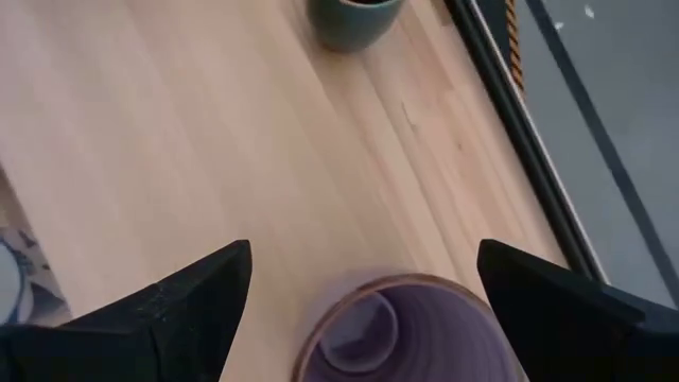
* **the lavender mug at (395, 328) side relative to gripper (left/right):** right
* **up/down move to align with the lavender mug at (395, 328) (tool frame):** down: 102 mm
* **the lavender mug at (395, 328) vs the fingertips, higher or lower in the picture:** lower
